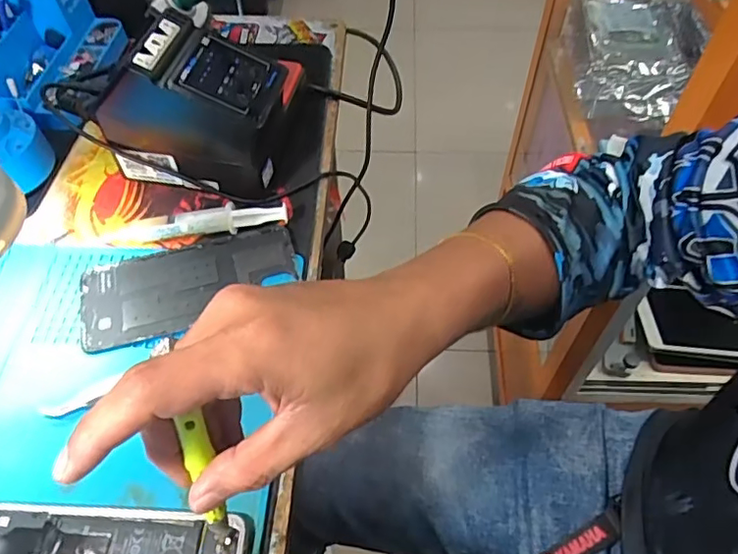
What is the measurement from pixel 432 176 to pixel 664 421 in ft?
3.221

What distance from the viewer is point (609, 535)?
0.424 meters

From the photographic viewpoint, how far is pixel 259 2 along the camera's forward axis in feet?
5.472

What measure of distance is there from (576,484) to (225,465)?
1.102 feet

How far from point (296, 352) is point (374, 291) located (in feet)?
0.185

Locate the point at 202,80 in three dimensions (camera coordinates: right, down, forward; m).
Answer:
(-0.118, -0.140, 0.404)

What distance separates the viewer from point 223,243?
435mm

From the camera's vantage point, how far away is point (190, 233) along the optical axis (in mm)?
433

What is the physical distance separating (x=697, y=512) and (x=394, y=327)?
259 millimetres

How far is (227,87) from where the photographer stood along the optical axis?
40.8cm

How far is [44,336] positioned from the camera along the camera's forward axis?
390mm

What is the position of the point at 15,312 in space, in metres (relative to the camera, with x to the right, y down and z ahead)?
(-0.249, 0.025, 0.400)

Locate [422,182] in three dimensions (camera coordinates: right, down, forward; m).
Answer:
(0.130, -0.230, 1.380)

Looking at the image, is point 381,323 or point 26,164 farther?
point 26,164

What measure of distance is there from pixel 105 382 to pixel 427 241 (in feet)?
3.436

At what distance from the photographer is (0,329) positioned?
392mm

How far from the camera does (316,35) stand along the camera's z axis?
603mm

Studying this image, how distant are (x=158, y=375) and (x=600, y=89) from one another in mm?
649

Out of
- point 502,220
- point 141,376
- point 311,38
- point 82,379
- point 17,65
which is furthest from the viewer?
point 311,38

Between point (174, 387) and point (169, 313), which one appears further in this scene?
point (169, 313)

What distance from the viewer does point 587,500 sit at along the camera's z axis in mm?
452

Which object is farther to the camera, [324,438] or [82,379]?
[82,379]

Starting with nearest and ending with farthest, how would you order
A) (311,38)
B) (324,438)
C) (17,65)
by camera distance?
1. (324,438)
2. (17,65)
3. (311,38)
